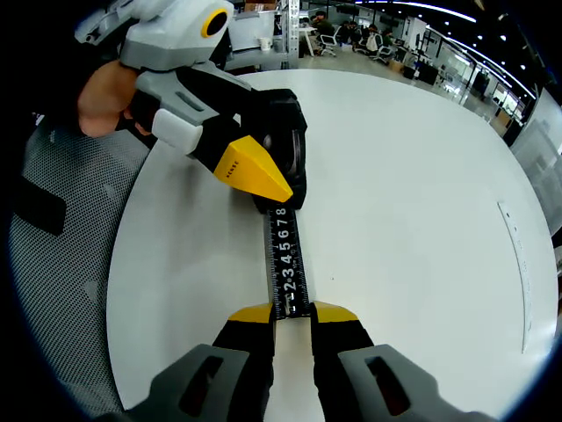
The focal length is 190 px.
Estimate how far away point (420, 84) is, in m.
2.31
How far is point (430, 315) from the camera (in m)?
0.11
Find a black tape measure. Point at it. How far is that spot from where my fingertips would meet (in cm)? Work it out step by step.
Where the fingertips would meet: at (293, 301), depth ~ 12.5 cm
Black tape measure: at (285, 268), depth ~ 12.1 cm
Ahead = object depth - fingertip depth = 12.1 - 12.5 = -0.4 cm
Right of the fingertips ~ -0.5 cm
Down from the fingertips ~ -2.7 cm
Distance = sqrt(ahead**2 + right**2 + down**2) = sqrt((-0.4)**2 + (-0.5)**2 + (-2.7)**2) = 2.8 cm
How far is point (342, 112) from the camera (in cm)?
24.8
